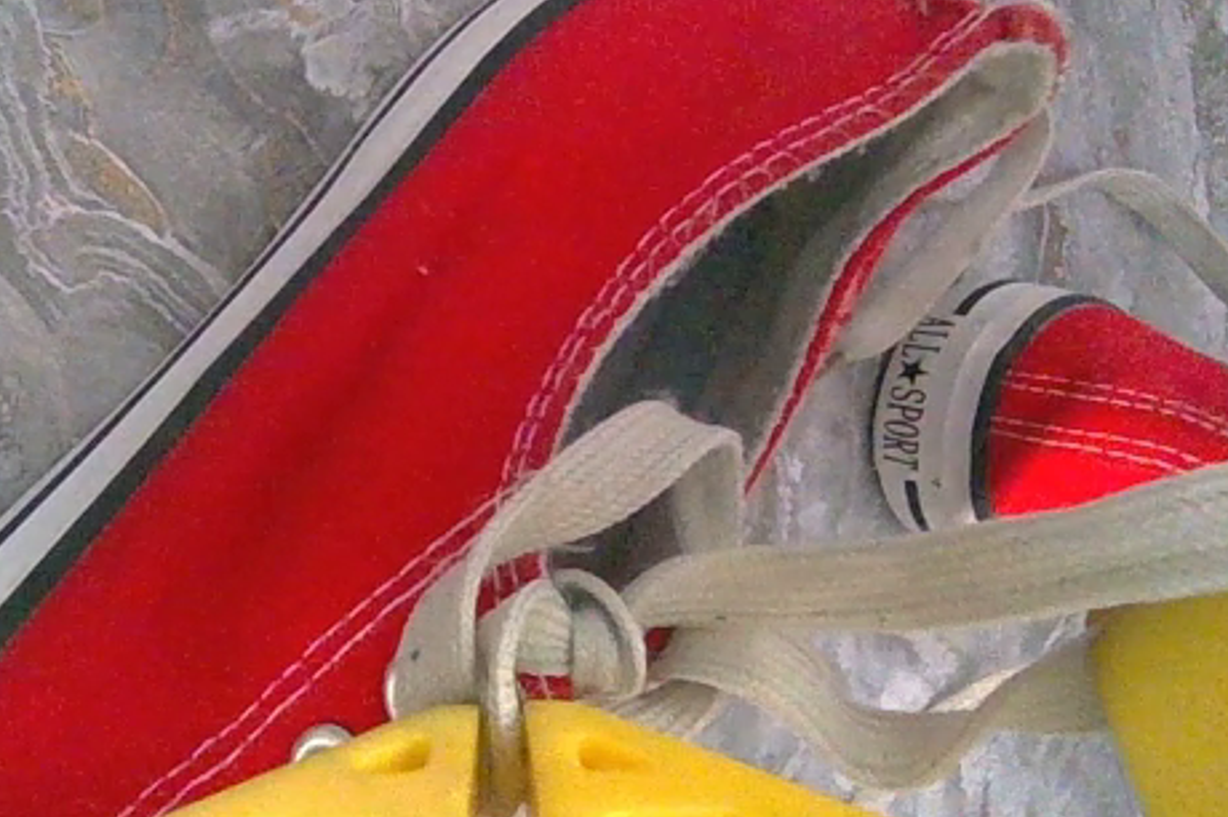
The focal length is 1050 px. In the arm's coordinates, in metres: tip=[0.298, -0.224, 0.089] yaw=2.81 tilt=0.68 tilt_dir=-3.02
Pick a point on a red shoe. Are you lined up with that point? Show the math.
Red shoe: at (281, 497)
Going straight down, the gripper lands at: (406, 694)
Gap right in the image: about -0.004 m
Gap up in the image: about 0.017 m
Image right, in the arm's axes = (cos(yaw), sin(yaw)) = (cos(2.81), sin(2.81)) = (-0.946, 0.326)
Image up, in the arm's axes = (-sin(yaw), cos(yaw)) = (-0.326, -0.946)
Move = gap right * image right + gap up * image up = -0.004 * (-0.946, 0.326) + 0.017 * (-0.326, -0.946) = (-0.002, -0.017) m
New position = tip + move = (0.298, -0.224) + (-0.002, -0.017) = (0.296, -0.241) m
Length of the move = sqrt((-0.002)^2 + (-0.017)^2) = 0.017 m
Lined up (within 0.02 m)? 0.017 < 0.02, so yes
